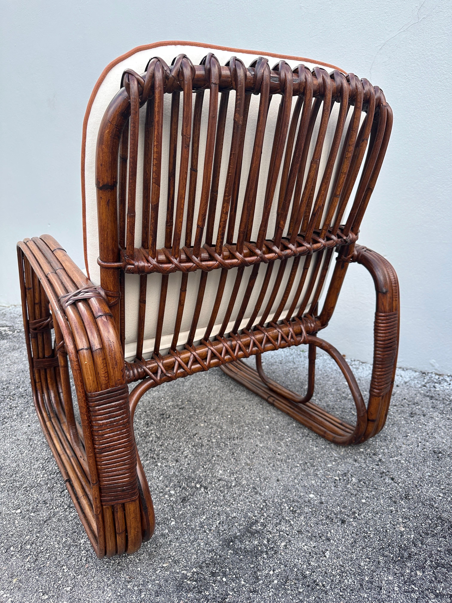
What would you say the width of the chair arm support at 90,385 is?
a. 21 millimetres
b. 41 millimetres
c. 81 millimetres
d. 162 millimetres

d. 162 millimetres

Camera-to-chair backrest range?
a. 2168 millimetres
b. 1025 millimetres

b. 1025 millimetres

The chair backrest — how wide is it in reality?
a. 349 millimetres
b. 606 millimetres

b. 606 millimetres

